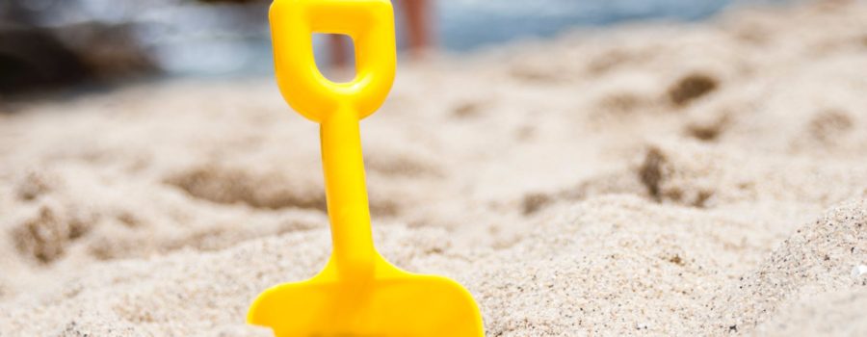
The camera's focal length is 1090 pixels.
The width across the shovel shaft works out to 0.020 m.
Judging from the image, the shovel shaft is about 0.085 m long.
